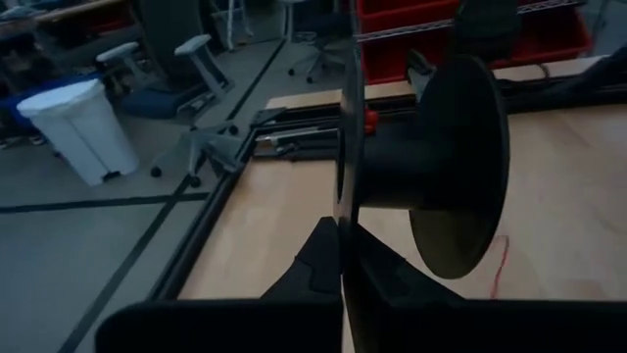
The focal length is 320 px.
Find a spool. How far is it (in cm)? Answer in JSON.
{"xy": [427, 168], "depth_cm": 10.6}
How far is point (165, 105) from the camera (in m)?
1.690
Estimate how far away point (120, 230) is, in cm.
169.5
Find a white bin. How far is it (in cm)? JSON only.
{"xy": [69, 111], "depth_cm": 182.7}
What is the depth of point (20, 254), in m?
1.703
